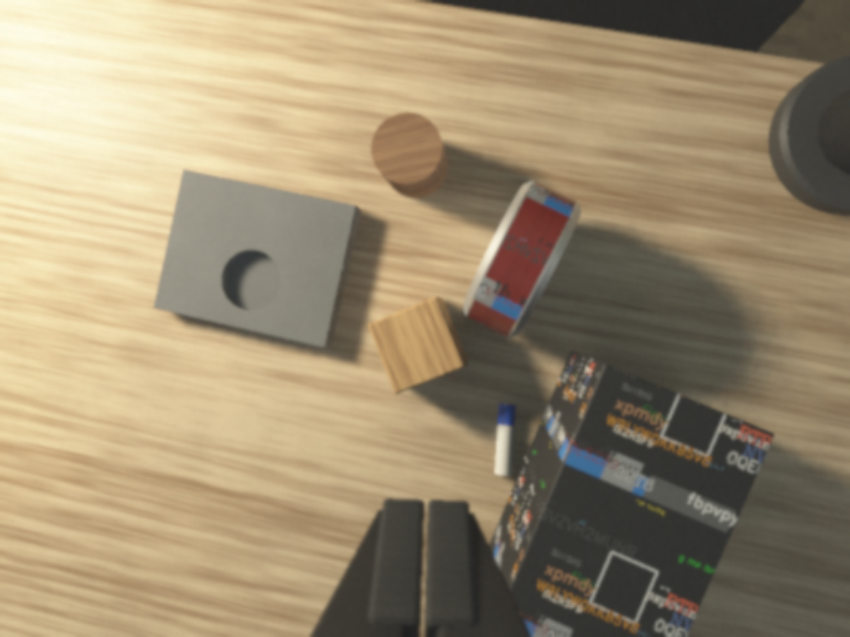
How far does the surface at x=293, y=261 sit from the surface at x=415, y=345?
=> 99 mm.
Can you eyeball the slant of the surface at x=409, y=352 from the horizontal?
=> 0°.
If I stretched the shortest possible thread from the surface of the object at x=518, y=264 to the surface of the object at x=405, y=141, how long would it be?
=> 49 mm.
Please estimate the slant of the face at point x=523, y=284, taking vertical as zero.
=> 70°.
